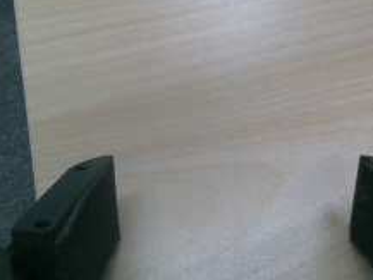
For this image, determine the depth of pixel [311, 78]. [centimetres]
It's about 13.5 centimetres away.
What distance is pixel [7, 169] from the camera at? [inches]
The depth is 35.1 inches.
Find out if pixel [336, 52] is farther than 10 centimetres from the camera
yes
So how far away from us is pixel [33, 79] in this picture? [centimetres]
Maybe 13.8 centimetres.
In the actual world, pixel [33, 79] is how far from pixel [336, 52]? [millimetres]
The distance is about 113 millimetres.
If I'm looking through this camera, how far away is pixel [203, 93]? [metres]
It's roughly 0.132 metres from the lens.
